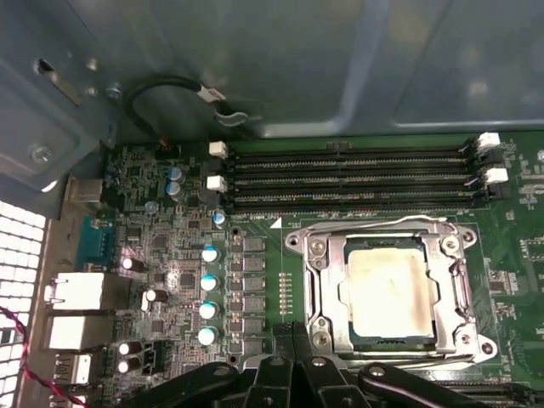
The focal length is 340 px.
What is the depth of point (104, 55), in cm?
13.6
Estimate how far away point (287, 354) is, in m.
0.123
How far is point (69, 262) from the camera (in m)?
0.170
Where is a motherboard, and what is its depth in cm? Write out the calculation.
Position in the image: (227, 238)
Edge pixels: (307, 139), (316, 349)
Apparent size = √((316 − 307)² + (349 − 139)²) = 210 px
Real size ≈ 11.6 cm
Distance from the camera = focal length × real size ÷ apparent size = 340 × 11.6 ÷ 210 = 18.8 cm
